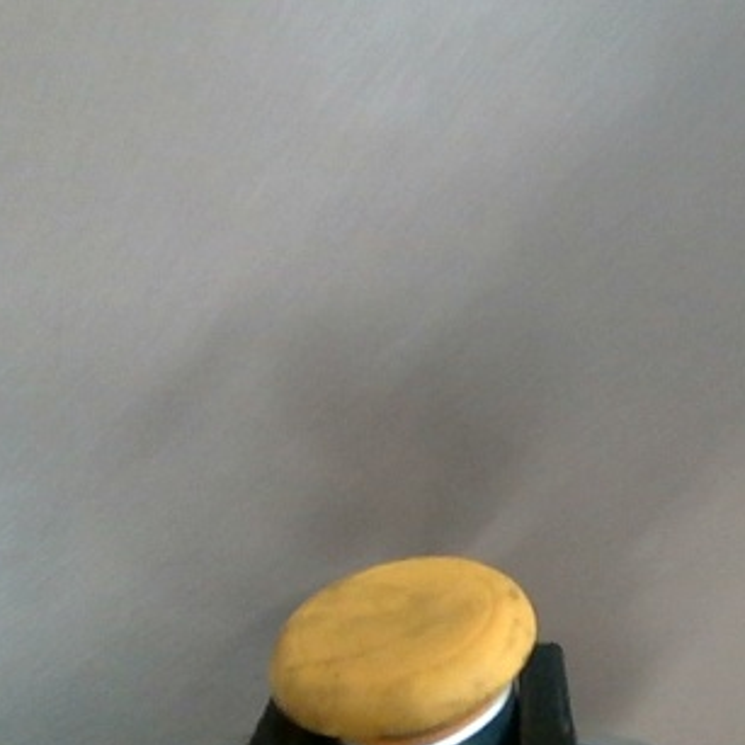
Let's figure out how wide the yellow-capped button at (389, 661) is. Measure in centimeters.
Roughly 3.8 cm.

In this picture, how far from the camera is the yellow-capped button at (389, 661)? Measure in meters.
Its depth is about 0.130 m.

